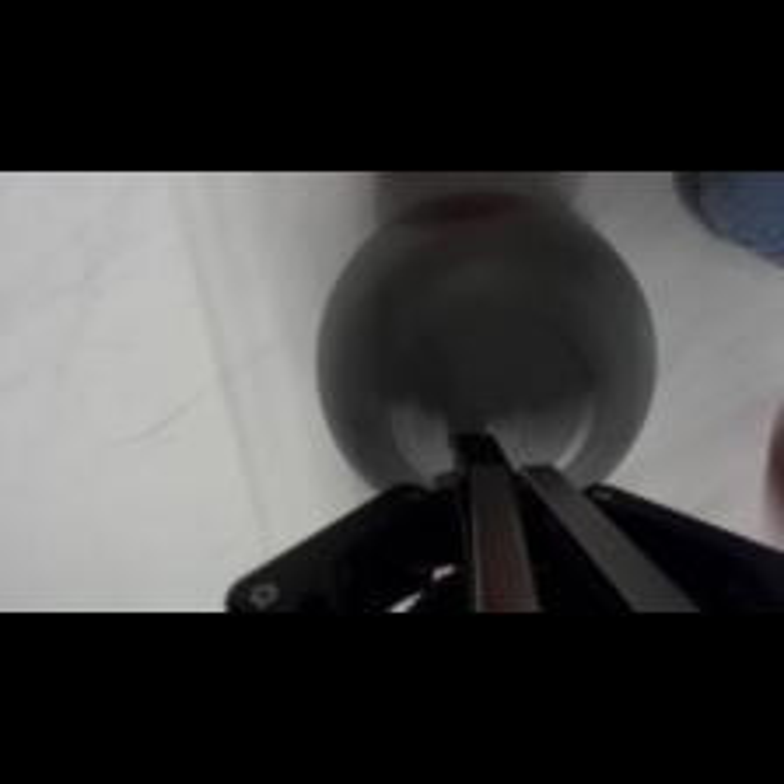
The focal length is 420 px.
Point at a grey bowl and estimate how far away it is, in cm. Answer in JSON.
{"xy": [509, 320], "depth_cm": 16.3}
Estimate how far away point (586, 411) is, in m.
0.174
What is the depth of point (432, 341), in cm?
16.6
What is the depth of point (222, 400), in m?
0.249
